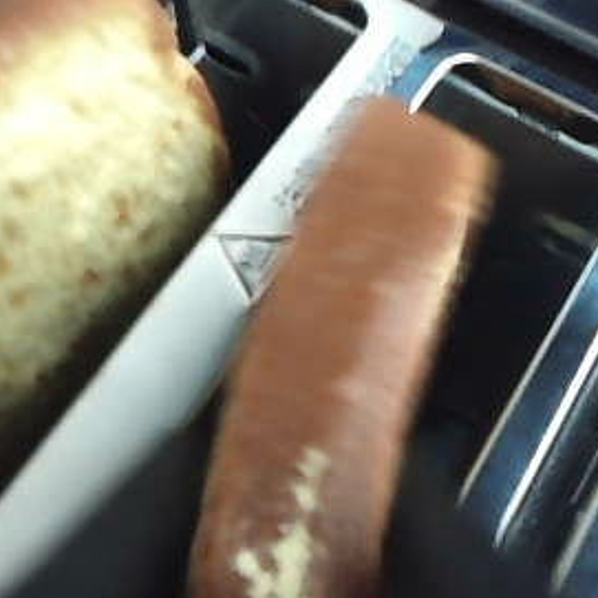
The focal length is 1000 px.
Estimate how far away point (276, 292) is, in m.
0.101
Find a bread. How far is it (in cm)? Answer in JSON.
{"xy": [329, 435], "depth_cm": 8.9}
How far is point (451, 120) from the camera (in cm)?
17.8
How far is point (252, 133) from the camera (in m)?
0.206
